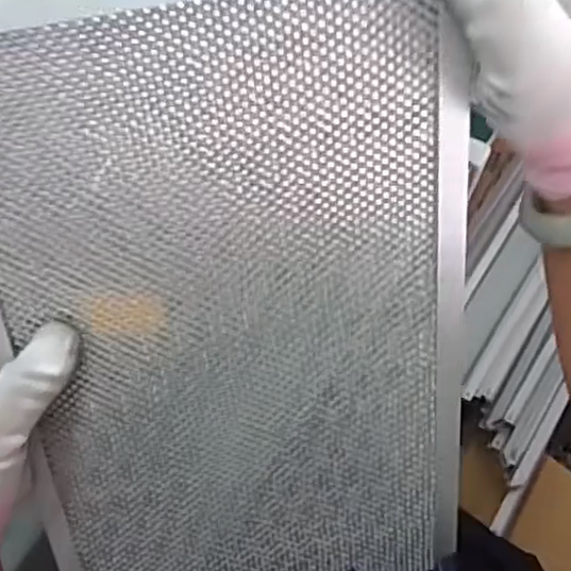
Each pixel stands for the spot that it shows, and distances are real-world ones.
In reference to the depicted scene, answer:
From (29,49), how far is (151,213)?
71mm

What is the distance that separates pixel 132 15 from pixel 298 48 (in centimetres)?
6.0

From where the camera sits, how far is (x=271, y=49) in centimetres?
27.0

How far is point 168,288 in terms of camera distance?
296 mm

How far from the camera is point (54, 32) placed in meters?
0.262

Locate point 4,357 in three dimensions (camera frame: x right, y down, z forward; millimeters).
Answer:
(-121, 32, 293)

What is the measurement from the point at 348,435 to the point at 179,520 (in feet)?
0.308

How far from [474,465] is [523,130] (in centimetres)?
49.0

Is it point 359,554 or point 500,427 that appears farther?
point 500,427

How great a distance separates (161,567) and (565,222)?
0.251 m

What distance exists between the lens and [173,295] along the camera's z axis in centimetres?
29.6

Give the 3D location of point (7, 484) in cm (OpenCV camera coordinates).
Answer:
(-11.5, 8.3, 27.4)

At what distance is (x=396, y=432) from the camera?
1.091 ft

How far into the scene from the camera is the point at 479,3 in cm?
24.7

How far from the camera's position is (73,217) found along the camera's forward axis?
0.283 metres

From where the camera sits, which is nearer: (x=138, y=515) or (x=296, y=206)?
(x=296, y=206)

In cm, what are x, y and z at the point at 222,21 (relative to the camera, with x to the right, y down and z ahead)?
(-2.4, -9.1, 26.7)

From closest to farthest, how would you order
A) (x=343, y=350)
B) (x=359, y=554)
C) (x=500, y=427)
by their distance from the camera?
(x=343, y=350) < (x=359, y=554) < (x=500, y=427)

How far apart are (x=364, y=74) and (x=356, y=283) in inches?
3.16

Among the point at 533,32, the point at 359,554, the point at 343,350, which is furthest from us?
the point at 359,554

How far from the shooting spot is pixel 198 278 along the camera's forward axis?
0.969 ft

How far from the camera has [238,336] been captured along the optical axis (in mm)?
306
